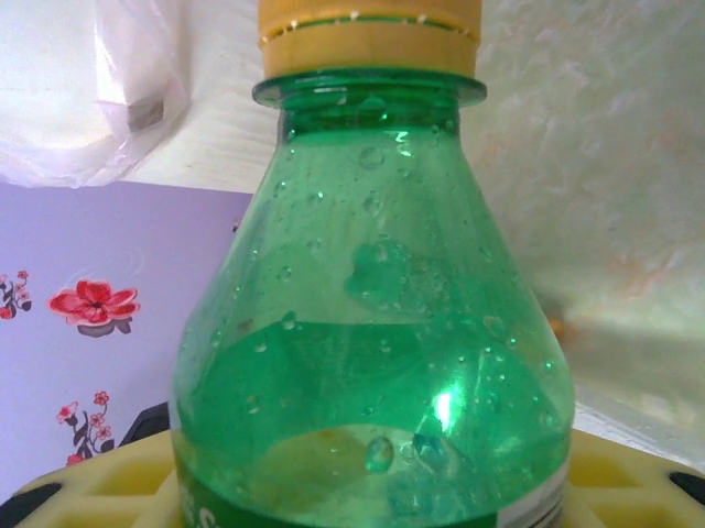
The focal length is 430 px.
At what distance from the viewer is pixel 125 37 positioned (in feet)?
0.706

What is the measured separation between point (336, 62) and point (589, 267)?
23.5 centimetres

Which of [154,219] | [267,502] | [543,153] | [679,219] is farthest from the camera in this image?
[154,219]

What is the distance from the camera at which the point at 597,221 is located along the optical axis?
249mm

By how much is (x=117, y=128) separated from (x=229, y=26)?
0.087 meters

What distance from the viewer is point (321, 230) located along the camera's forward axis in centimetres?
6.4

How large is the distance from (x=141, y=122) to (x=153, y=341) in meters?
0.527

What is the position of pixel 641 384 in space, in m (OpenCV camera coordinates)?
(0.151, 0.063, 0.223)

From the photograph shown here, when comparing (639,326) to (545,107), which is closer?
(639,326)

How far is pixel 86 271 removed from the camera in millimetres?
649

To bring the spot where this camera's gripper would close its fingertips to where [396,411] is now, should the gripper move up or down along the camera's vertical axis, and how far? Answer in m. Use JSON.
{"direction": "up", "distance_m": 0.017}

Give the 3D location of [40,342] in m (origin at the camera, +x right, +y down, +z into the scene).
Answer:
(-0.452, 0.112, 0.608)

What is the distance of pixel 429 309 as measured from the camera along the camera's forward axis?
60 millimetres

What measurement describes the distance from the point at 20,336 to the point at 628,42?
0.754 meters

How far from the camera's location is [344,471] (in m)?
0.053

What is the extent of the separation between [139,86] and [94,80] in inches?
0.84

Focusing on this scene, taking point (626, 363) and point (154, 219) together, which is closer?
point (626, 363)

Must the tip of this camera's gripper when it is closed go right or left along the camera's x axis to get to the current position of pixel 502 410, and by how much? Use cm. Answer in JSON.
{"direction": "right", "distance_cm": 1.8}

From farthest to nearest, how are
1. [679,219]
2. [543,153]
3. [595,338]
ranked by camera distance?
[543,153] → [595,338] → [679,219]

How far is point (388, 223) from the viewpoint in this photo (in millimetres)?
65

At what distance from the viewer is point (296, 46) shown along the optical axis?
67mm

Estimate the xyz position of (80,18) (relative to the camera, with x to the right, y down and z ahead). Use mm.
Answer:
(-131, -118, 203)

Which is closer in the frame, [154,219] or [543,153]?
[543,153]

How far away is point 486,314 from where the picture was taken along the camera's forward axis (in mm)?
63

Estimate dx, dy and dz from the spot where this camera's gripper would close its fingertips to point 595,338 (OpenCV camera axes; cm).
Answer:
(13.6, 0.6, 15.2)

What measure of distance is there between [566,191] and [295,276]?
0.252 metres

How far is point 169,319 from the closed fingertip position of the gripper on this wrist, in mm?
689
